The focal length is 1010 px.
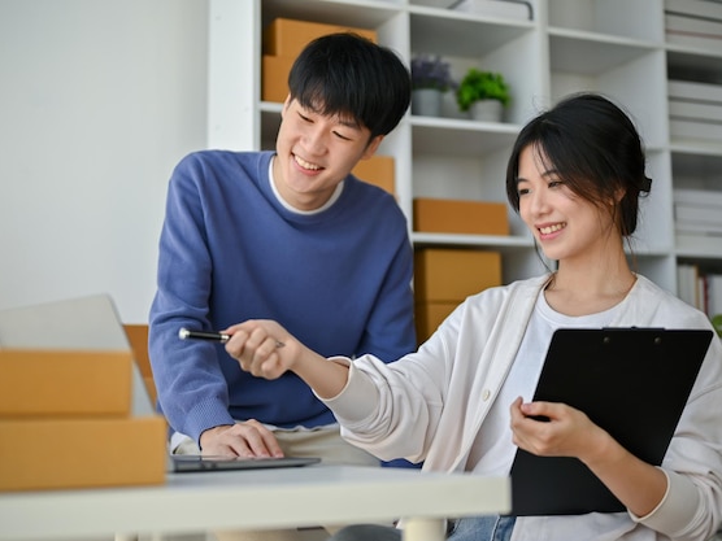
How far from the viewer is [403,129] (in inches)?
120

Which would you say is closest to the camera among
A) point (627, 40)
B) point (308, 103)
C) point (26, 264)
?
point (308, 103)

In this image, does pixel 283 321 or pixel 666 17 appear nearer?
pixel 283 321

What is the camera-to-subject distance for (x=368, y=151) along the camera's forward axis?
2.03m

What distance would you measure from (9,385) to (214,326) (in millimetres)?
1189

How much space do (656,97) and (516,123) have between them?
56cm

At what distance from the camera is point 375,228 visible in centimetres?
209

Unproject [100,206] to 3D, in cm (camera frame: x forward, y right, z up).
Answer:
(289, -75, 18)

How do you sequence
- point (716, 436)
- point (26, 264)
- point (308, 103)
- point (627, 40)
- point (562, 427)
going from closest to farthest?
point (562, 427) < point (716, 436) < point (308, 103) < point (26, 264) < point (627, 40)

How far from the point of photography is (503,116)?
3328 millimetres

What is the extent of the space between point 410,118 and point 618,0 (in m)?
1.14

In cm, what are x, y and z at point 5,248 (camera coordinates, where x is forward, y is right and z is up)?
(276, -97, 6)

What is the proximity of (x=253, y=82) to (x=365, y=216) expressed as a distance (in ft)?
2.90

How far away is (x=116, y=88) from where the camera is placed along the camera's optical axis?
116 inches

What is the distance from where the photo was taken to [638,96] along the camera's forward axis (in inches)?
141

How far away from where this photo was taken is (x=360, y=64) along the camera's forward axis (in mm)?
1891

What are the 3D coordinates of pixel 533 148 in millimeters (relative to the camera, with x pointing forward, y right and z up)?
(1579, 270, 192)

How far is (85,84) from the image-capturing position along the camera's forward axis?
2.91 metres

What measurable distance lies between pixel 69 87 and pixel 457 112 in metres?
1.26

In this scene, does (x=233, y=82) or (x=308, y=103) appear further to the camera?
(x=233, y=82)

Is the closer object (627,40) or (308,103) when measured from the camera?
(308,103)

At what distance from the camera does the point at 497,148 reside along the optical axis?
343 cm

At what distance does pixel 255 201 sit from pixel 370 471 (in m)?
1.11
